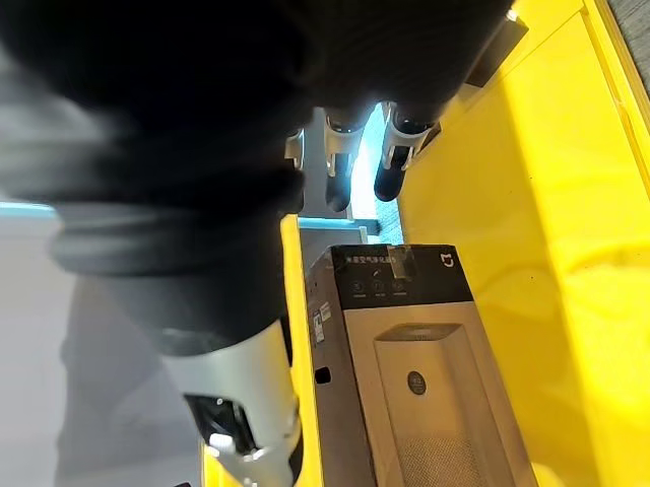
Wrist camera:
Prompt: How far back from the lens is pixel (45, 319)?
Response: 72 cm

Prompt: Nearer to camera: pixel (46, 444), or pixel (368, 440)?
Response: pixel (368, 440)

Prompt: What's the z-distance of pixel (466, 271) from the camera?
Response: 54 cm

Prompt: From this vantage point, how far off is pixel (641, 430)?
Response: 34 cm

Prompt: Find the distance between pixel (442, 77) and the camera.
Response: 7 cm

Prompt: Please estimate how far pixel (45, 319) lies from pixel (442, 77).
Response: 95 cm

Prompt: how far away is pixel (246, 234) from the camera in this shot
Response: 6 cm

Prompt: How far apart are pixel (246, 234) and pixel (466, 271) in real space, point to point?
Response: 56 cm

